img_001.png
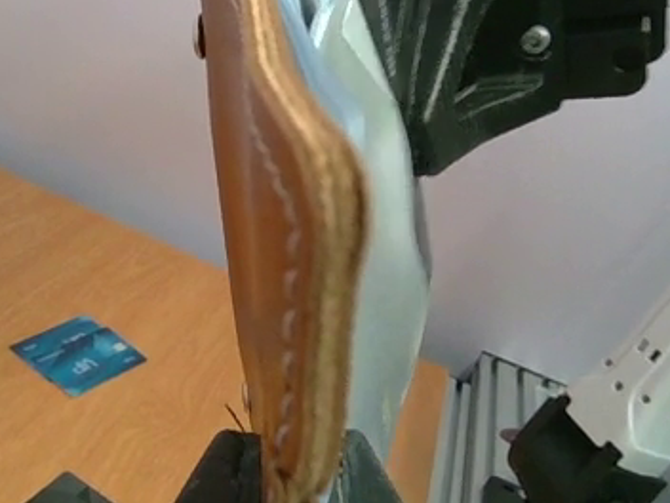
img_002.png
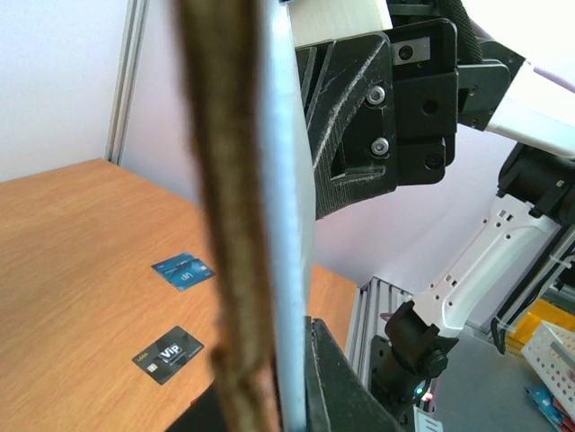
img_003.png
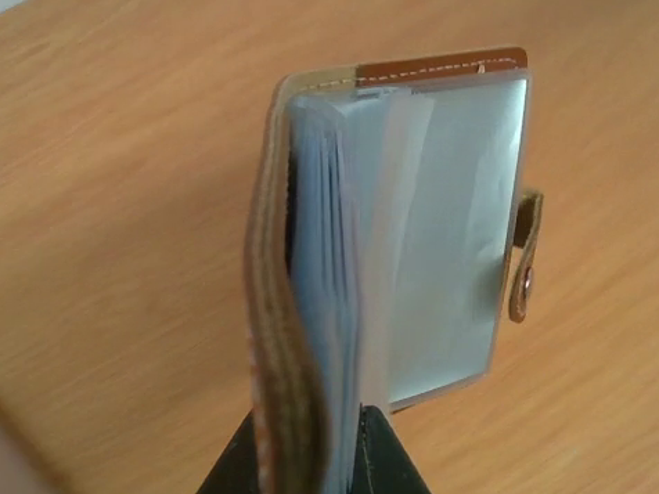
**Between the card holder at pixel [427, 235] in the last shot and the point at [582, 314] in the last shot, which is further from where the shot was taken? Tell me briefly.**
The more distant is the point at [582, 314] in the last shot.

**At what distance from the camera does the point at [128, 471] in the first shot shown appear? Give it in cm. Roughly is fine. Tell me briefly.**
It's about 53cm away.

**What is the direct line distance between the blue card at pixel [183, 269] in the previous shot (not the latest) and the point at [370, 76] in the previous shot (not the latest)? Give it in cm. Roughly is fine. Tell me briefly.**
roughly 56cm

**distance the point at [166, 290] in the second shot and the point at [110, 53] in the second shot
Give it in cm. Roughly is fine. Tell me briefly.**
Best guess: 55cm.

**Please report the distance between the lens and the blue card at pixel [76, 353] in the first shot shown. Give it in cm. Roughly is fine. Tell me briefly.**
Roughly 62cm from the viewpoint.

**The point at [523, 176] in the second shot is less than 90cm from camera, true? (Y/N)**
Y

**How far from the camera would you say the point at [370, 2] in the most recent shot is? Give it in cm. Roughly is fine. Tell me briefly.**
It's about 39cm away.

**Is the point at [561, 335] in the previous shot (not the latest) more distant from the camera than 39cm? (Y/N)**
Y

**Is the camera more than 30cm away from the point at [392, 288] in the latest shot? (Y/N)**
N

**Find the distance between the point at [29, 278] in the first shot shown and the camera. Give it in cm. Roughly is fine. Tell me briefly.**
Its depth is about 68cm.

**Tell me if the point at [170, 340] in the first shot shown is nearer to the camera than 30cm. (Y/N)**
N

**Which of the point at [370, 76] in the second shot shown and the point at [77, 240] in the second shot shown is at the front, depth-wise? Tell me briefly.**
Should be the point at [370, 76] in the second shot shown.

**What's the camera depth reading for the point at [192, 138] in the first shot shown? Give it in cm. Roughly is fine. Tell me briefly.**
Roughly 82cm.

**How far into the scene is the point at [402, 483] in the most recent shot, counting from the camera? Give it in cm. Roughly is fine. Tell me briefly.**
Around 7cm.

